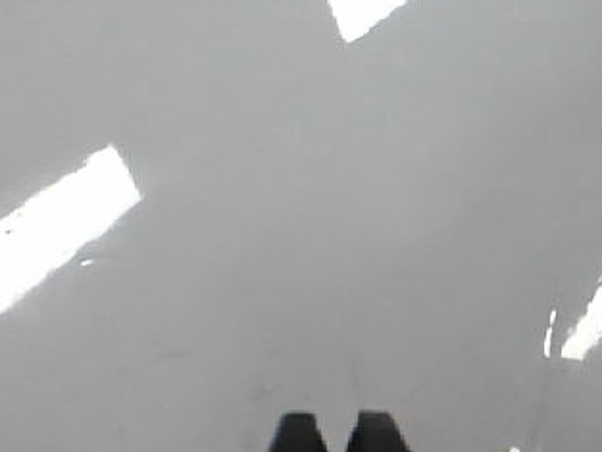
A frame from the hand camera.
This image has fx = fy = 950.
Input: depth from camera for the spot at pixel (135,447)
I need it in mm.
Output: around 284 mm
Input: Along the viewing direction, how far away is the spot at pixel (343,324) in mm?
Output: around 326 mm
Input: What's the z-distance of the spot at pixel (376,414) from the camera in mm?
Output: around 304 mm
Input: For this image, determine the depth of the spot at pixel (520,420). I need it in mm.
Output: around 320 mm
